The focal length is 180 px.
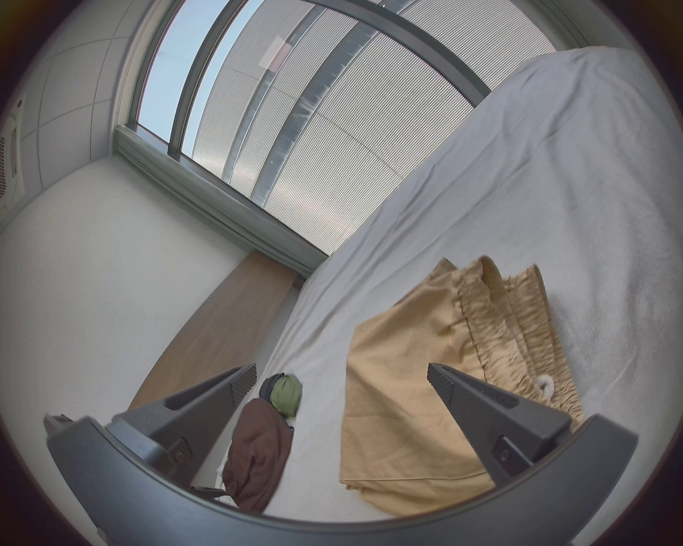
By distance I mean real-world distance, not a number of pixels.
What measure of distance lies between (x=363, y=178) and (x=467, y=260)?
95.6cm

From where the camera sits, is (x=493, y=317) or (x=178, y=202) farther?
(x=178, y=202)

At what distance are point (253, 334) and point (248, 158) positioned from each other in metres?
1.143

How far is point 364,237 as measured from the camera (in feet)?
2.573

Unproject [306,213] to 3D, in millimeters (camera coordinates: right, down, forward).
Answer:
(-231, -406, 1210)

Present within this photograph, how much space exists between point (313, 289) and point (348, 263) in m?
0.333

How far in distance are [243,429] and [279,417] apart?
126 mm

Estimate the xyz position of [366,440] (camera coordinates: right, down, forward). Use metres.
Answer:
(0.026, 0.169, 0.146)

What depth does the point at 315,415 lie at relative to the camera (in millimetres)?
305

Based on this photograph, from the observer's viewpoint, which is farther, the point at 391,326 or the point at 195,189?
the point at 195,189

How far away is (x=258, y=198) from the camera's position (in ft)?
3.990

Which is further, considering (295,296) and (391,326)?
(295,296)

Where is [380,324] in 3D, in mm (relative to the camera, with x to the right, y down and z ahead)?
(53, 68, 238)

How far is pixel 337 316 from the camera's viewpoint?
504mm

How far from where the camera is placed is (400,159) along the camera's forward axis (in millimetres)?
915

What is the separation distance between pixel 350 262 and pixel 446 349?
60.1cm

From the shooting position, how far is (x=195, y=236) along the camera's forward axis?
114.9 cm

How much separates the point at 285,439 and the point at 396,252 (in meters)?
0.510

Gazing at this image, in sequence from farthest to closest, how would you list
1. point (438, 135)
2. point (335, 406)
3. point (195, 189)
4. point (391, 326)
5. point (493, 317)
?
point (195, 189) → point (438, 135) → point (335, 406) → point (391, 326) → point (493, 317)

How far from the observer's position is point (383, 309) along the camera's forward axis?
1.129 feet

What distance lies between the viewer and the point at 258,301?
3.595ft

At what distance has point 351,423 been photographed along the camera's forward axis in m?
0.172

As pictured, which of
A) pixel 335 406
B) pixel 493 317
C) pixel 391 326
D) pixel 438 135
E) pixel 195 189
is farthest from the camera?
pixel 195 189
